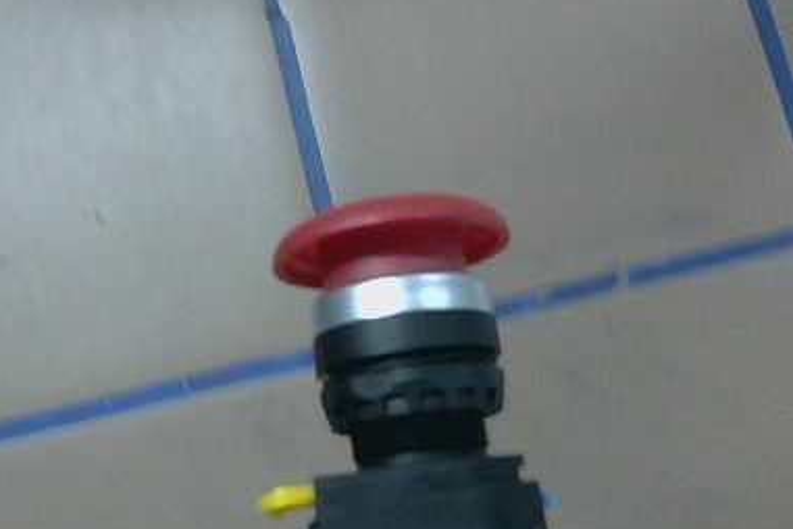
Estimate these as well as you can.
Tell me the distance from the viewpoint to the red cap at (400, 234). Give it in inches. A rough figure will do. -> 6 in
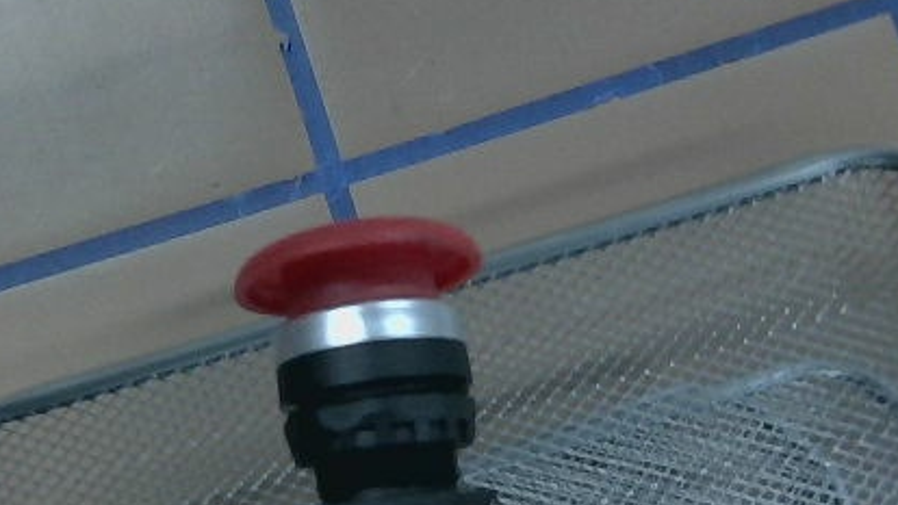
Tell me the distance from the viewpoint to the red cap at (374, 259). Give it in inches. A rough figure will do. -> 6 in
